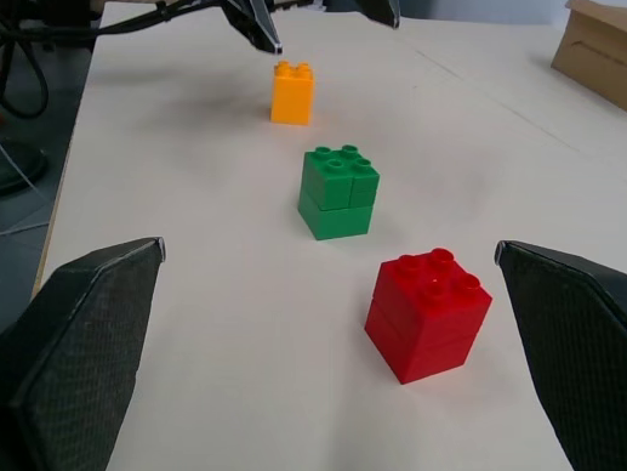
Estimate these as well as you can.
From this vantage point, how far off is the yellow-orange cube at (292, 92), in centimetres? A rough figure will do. Around 36 cm
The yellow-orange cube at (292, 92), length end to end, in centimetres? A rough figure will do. Around 4 cm
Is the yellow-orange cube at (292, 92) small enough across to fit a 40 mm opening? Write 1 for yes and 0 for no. 1
